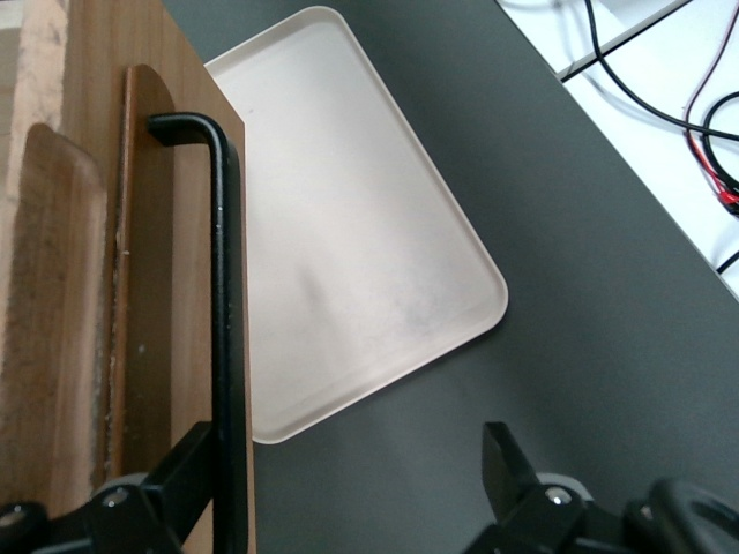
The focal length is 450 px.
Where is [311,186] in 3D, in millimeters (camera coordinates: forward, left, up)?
(434, 62, 89)

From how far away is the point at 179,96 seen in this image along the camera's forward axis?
20.8 centimetres

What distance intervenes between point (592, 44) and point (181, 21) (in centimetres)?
43.7

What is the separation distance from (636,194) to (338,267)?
0.28 meters

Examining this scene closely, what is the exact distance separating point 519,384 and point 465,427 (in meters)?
0.06

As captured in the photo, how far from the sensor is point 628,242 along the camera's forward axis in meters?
0.39

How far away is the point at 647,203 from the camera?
1.282 ft

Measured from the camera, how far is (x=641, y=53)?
429 mm

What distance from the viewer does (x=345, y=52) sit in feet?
1.49

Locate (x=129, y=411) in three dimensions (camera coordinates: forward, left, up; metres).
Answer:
(0.142, 0.079, -0.043)

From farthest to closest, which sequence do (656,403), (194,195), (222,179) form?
(656,403), (194,195), (222,179)

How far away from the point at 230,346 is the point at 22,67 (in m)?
0.11

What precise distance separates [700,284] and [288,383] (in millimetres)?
367

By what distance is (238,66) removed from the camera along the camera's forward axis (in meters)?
0.47

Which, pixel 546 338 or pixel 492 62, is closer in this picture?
pixel 546 338

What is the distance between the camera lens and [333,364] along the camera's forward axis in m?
0.40

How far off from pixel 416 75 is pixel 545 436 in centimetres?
35.7

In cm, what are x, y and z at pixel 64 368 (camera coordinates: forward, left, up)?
(12.6, 8.9, -2.6)

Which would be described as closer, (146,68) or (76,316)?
(76,316)

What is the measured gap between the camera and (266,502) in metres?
0.39

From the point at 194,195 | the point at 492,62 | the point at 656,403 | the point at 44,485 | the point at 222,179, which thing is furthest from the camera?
the point at 492,62

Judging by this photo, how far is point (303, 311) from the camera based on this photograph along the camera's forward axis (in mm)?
413
